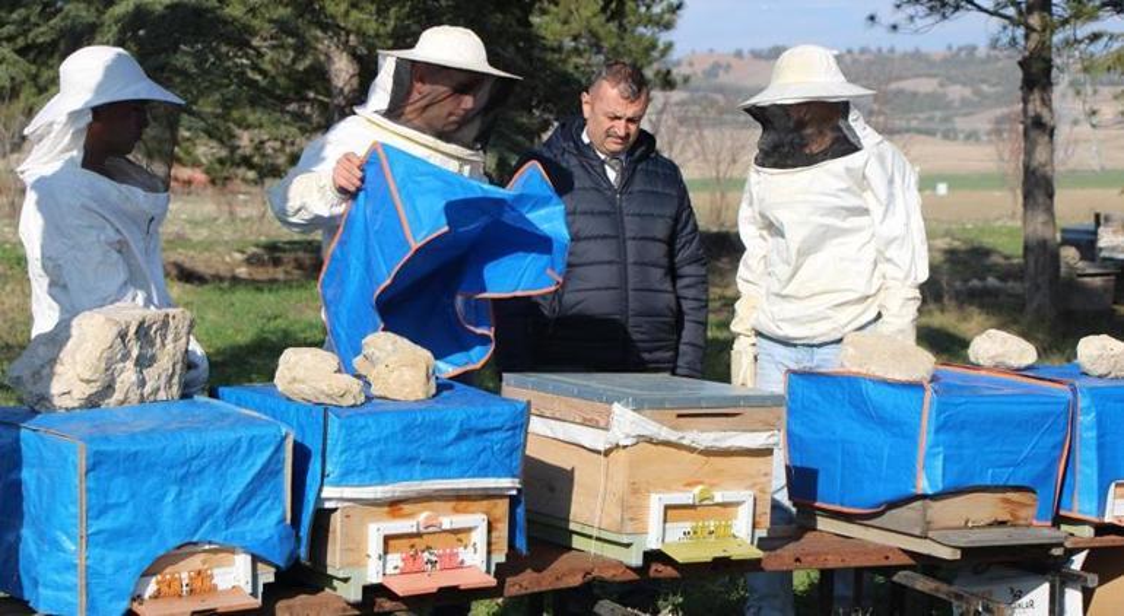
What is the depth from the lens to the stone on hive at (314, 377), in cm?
324.2
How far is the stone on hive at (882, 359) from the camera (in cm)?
407.0
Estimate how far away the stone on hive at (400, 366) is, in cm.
335.9
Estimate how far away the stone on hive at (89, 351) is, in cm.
324.0
